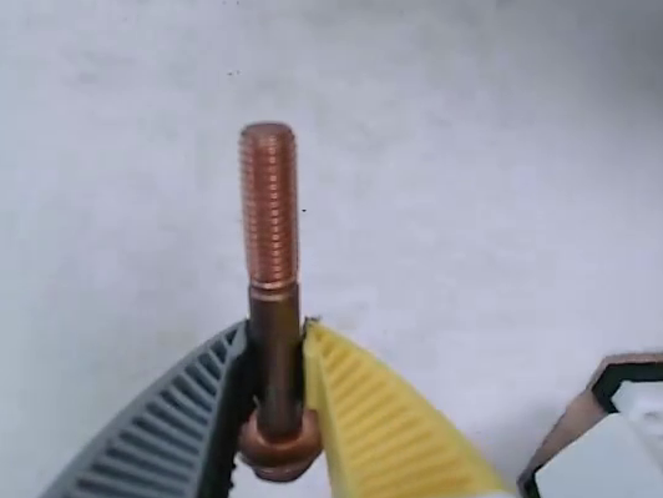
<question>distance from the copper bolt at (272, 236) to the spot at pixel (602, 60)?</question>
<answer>15.1cm</answer>
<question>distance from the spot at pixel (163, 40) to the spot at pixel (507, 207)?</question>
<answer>15.0cm</answer>
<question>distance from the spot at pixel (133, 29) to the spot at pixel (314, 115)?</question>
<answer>8.2cm</answer>
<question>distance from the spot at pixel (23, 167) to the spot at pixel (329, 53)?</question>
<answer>14.8cm</answer>
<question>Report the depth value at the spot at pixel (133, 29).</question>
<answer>22.7cm</answer>
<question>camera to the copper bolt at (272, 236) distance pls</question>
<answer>10.7cm</answer>
